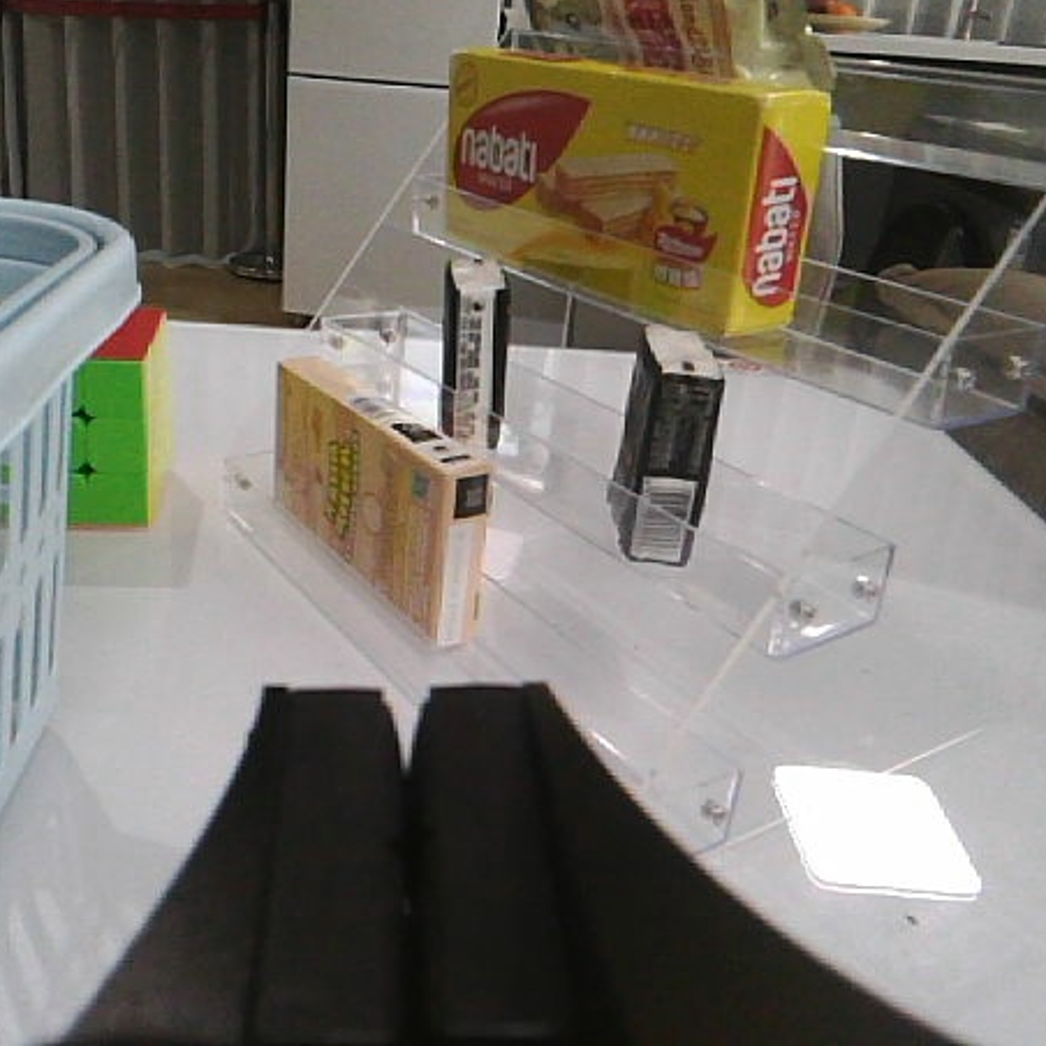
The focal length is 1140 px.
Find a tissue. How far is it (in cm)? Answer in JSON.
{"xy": [667, 443], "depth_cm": 39.5}
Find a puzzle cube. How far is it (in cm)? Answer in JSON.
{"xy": [119, 424], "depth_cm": 55.6}
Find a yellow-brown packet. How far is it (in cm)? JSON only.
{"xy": [382, 491], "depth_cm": 49.8}
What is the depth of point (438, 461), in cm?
45.9
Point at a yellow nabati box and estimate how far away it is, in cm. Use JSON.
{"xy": [639, 170], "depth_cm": 45.9}
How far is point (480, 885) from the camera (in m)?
0.086
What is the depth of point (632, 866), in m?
0.085
